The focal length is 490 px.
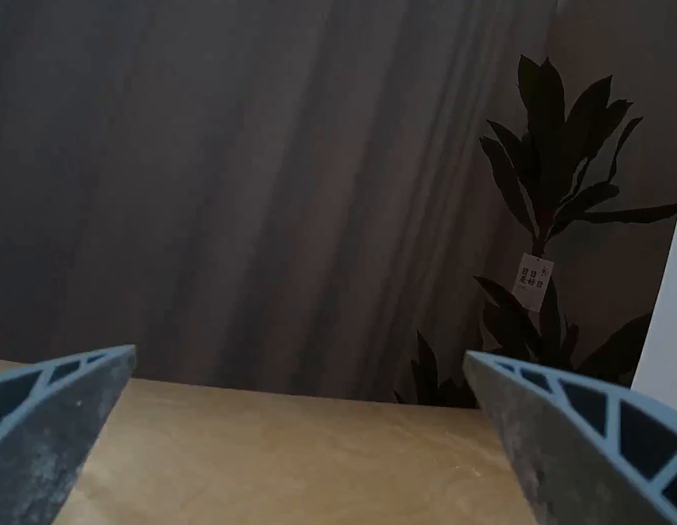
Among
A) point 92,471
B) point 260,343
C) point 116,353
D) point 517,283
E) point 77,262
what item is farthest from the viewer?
point 517,283

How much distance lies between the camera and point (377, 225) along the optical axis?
4.066 feet

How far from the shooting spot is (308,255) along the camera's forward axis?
1.130 meters

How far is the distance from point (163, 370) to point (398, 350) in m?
0.626

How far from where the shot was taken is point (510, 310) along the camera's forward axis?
115.5cm

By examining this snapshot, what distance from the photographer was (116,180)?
2.917 ft

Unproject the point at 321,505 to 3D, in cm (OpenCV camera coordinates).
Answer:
(-1.1, 17.3, 34.8)

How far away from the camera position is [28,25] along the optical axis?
0.743 metres

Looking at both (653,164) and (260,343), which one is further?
(653,164)

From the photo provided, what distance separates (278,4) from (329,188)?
1.393ft

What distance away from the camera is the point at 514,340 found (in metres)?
1.136

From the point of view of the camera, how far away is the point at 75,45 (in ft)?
2.613

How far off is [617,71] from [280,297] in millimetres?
1259

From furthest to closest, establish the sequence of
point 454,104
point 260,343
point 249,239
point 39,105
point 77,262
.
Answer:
point 454,104
point 260,343
point 249,239
point 77,262
point 39,105

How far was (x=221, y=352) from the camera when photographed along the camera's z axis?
1.043 metres

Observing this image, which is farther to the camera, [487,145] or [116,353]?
[487,145]

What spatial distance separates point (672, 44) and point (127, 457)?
1725mm

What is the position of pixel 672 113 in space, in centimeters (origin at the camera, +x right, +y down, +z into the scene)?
(96.4, -41.3, 131.5)

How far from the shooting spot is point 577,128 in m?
1.106

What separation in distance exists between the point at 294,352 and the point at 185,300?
0.292 m

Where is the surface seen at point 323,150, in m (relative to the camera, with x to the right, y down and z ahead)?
(-0.030, -0.256, 1.113)

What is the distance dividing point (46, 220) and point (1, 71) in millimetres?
275

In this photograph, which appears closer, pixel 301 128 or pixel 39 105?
pixel 39 105
